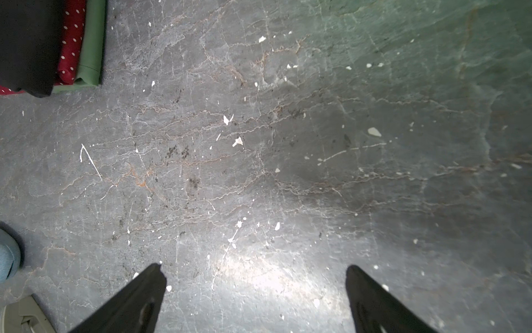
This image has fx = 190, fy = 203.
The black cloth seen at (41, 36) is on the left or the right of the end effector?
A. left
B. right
A. left
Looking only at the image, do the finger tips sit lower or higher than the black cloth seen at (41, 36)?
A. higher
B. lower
B. lower
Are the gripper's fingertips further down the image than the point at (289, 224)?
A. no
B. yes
B. yes
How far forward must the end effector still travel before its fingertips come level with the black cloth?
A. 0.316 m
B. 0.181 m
B. 0.181 m
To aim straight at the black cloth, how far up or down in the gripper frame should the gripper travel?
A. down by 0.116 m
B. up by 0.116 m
B. up by 0.116 m
